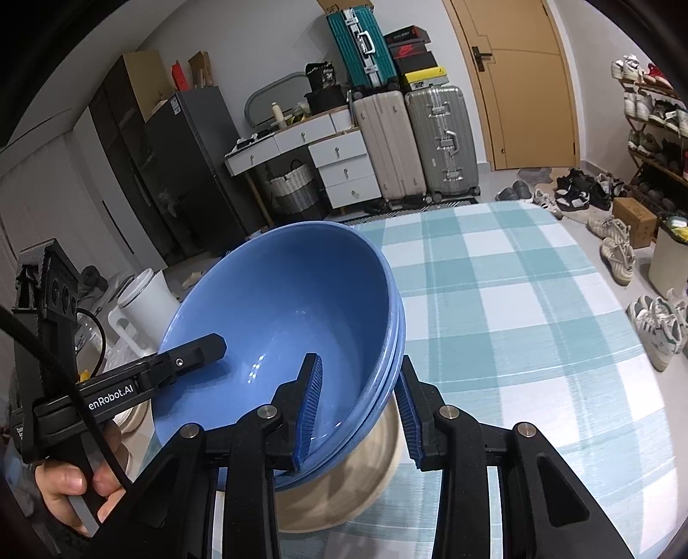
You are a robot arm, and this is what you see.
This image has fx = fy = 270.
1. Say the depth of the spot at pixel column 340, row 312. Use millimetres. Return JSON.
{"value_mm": 182}
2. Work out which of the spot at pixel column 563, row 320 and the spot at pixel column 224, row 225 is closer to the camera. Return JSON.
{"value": "spot at pixel column 563, row 320"}
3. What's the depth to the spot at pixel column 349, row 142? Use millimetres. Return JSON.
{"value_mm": 1616}
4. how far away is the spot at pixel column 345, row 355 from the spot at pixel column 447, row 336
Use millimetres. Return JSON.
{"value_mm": 208}
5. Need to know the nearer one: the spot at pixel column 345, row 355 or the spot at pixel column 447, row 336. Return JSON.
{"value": "spot at pixel column 345, row 355"}
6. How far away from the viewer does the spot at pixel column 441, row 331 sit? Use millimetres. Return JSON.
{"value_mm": 339}
